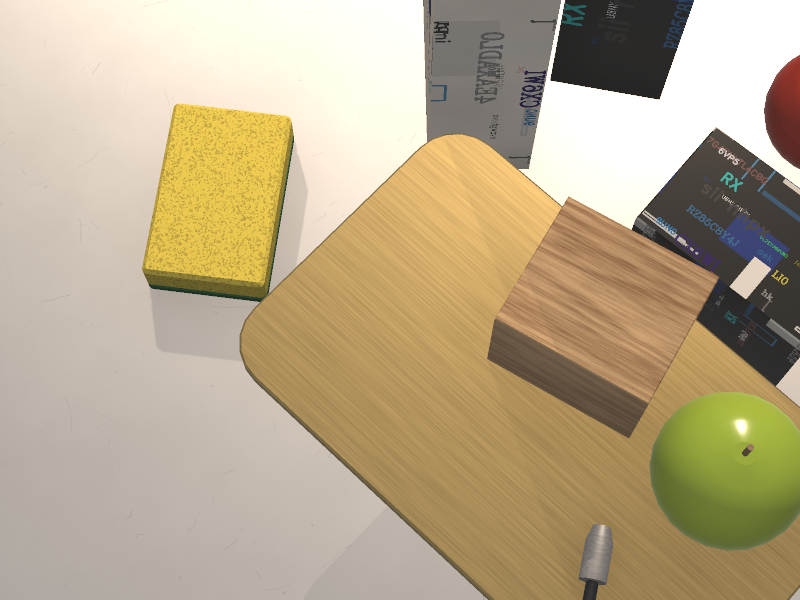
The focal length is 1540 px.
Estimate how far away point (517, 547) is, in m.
0.66
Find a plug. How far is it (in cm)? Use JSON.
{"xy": [596, 560], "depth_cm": 64.9}
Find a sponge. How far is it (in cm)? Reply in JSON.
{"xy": [219, 202], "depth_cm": 77.3}
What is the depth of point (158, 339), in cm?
77.6
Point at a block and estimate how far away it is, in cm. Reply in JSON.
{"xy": [598, 316], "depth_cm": 63.6}
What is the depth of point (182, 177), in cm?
77.8
